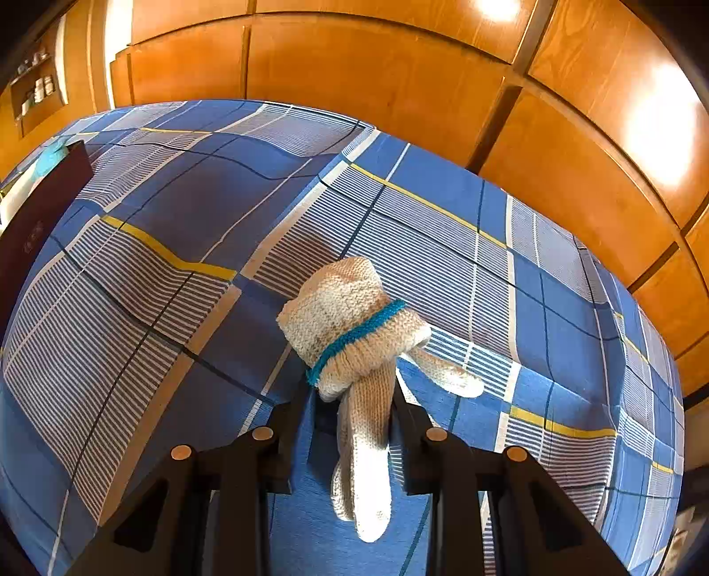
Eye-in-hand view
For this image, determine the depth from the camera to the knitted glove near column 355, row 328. 10.3 centimeters
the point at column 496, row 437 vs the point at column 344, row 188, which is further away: the point at column 344, row 188
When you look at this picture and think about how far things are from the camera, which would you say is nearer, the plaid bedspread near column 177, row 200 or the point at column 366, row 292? the point at column 366, row 292
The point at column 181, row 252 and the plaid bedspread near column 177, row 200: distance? 6.0 centimeters
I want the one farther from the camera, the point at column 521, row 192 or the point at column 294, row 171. the point at column 521, row 192
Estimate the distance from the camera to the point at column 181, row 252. 14.8 centimeters
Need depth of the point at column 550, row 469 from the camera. 12.1 centimeters
